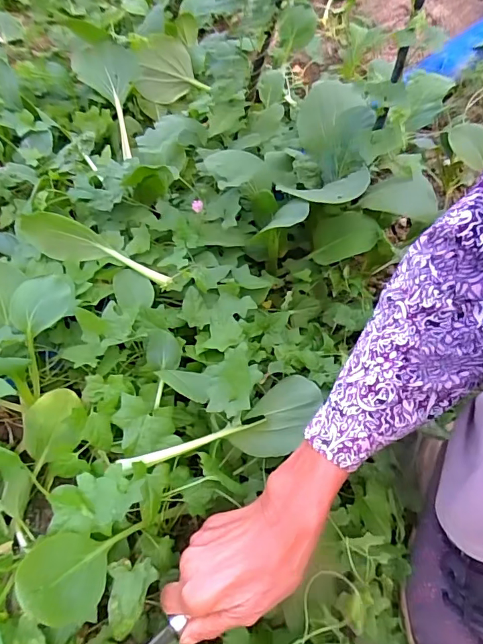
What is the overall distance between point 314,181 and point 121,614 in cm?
41.3

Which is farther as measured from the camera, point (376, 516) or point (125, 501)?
point (376, 516)

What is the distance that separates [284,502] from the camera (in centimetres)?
29.9

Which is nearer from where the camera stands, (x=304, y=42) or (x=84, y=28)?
(x=84, y=28)

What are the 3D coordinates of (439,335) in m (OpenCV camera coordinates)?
(0.125, 0.009, 0.286)

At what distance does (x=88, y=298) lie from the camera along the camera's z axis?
433 mm

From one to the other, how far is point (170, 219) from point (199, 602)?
329 mm

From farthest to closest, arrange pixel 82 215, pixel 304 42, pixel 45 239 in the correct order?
pixel 304 42 > pixel 82 215 > pixel 45 239

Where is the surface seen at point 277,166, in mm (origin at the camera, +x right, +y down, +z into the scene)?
(38, -166, 486)

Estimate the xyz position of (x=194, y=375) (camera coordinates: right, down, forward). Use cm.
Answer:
(-4.0, 4.6, 39.1)

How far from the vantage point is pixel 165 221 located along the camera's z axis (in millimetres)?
450

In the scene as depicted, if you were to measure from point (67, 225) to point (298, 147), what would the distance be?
0.270 m

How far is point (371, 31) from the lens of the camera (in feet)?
2.602

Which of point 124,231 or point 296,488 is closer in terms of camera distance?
point 296,488

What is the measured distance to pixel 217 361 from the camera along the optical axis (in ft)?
1.329

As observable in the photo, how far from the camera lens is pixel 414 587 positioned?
0.372m

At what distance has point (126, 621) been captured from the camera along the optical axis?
0.303 m

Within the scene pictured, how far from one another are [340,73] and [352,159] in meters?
0.390

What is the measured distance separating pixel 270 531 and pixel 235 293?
0.208 meters

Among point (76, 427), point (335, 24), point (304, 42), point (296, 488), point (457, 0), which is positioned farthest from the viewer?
point (457, 0)

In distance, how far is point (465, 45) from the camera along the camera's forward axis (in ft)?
2.705

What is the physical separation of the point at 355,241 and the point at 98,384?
0.904 feet

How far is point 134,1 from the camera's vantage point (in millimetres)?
763
